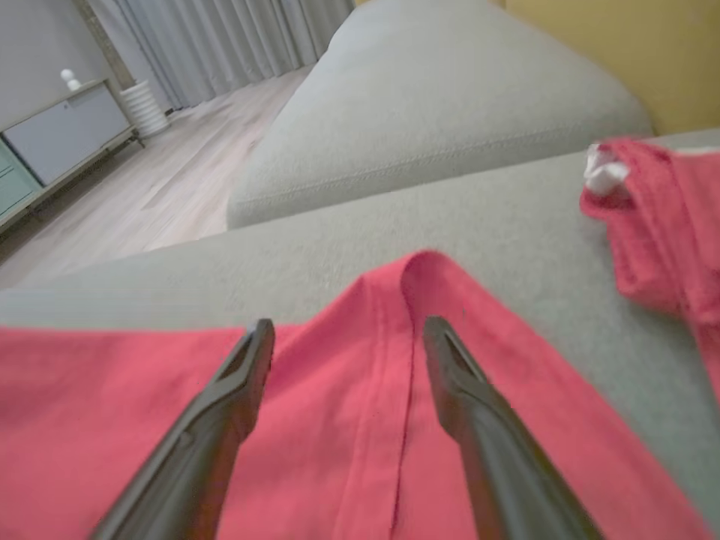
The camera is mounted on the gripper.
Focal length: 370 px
Between point 54,392 and point 187,43, what's closest to the camera? Use a full sentence.
Between point 54,392 and point 187,43, the one closer to the camera is point 54,392.
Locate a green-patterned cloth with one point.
This photo doesn't show any green-patterned cloth.
Where in the image can you see a red cloth?
343,450
